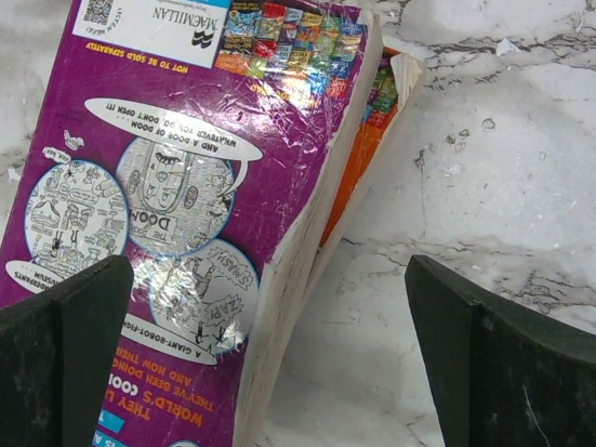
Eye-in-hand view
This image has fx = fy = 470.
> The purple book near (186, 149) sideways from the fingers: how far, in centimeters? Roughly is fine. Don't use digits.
Left: three centimetres
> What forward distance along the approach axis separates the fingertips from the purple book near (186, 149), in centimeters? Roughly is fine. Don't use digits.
Five centimetres
